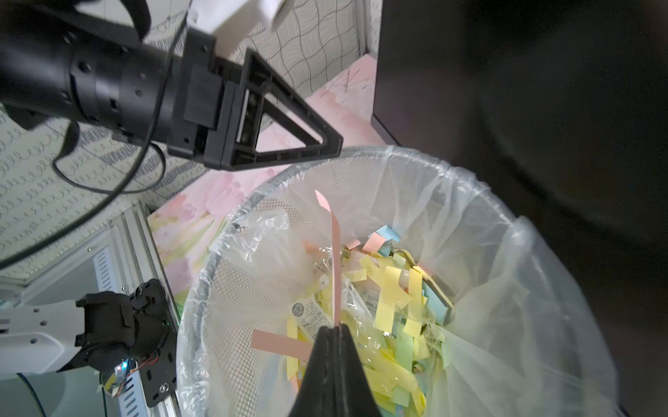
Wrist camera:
| range to the surface at column 494, row 236 (cm) | 16.2 |
| est. distance the surface at column 494, row 236 to the surface at column 300, row 227 (cm) | 16.4 |
| the surface at column 556, row 220 depth estimate (cm) | 14.5 |
| camera-to-surface at column 509, row 216 distance (cm) | 15.1 |
| estimated depth of the surface at column 549, row 325 (cm) | 12.6 |
